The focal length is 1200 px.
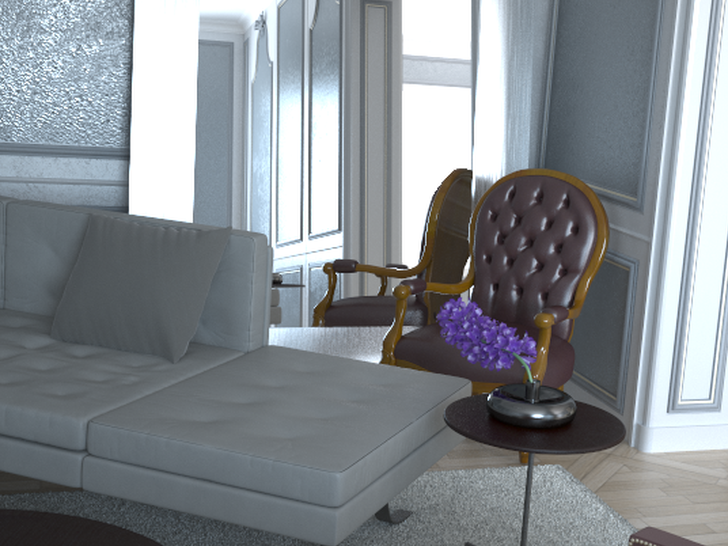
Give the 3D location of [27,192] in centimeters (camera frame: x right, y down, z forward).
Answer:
(-110, -27, 407)

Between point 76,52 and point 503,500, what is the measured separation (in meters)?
2.02

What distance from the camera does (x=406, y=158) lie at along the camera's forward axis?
424cm

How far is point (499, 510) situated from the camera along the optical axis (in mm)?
3192

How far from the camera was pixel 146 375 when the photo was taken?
2.98 meters

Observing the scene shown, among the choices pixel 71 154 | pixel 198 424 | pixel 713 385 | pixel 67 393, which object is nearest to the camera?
pixel 198 424

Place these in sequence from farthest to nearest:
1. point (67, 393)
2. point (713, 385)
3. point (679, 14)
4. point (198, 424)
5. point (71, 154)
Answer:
1. point (71, 154)
2. point (713, 385)
3. point (679, 14)
4. point (67, 393)
5. point (198, 424)

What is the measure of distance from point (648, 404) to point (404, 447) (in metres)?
1.31

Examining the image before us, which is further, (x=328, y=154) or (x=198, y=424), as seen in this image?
(x=328, y=154)

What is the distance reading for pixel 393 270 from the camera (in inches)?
168

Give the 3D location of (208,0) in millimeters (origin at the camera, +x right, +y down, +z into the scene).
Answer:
(-510, -898, 4006)

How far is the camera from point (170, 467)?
8.39 ft

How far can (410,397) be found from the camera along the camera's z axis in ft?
9.58

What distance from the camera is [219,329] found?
3283mm

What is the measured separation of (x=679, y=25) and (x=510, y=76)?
2.89 ft

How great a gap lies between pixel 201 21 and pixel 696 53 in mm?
1611

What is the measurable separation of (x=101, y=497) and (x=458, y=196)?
1.74m

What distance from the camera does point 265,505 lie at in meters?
2.47

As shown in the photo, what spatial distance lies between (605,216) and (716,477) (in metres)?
0.89

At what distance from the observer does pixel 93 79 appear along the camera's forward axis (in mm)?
4054

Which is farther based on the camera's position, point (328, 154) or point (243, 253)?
point (328, 154)

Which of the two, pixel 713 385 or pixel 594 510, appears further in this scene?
pixel 713 385

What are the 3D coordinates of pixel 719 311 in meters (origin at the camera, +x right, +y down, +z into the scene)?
(1.12, 0.12, 3.73)
